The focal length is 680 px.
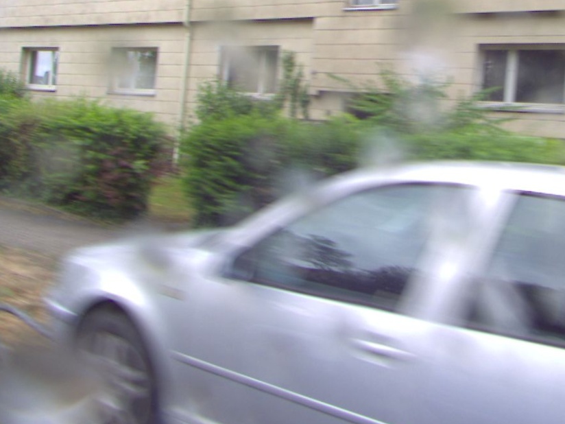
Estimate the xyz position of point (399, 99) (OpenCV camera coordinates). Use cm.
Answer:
(183, -170, 1035)

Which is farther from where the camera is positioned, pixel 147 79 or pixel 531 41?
pixel 147 79

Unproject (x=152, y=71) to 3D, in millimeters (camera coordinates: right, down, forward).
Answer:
(-3105, -3342, 17050)

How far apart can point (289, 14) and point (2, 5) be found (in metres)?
10.0

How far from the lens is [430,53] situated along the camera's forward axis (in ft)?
38.9

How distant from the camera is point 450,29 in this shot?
38.1 ft

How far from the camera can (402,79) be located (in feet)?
32.4

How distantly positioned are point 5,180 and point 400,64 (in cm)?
675

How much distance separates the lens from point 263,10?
46.1 ft

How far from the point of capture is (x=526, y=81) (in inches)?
579

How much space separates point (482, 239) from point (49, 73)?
19037 mm

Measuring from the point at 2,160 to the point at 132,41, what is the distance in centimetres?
630

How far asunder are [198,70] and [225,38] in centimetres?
98

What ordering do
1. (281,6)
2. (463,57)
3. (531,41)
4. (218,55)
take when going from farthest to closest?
(218,55) > (281,6) > (463,57) > (531,41)

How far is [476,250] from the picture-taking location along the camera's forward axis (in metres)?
2.17

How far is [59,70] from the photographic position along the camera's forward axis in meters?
18.4

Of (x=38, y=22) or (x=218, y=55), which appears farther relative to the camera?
(x=38, y=22)

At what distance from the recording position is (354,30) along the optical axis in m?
12.7

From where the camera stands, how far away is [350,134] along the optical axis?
6.87 m

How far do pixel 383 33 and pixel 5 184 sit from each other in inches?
266

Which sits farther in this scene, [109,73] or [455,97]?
[109,73]

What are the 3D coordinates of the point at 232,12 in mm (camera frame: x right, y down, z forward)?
(-1027, -4114, 14566)

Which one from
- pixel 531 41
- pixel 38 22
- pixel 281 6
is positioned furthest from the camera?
pixel 38 22
